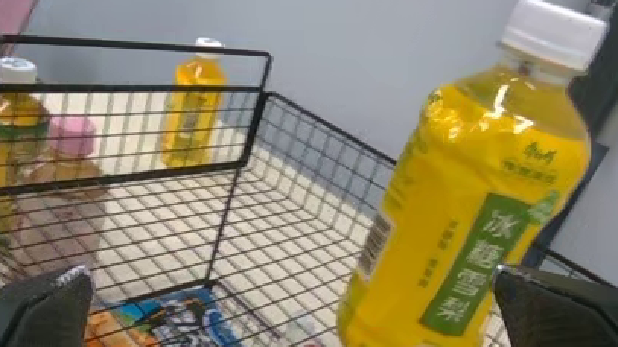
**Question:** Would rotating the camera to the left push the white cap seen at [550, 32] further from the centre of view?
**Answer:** yes

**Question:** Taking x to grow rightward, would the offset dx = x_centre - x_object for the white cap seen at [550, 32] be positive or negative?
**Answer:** negative

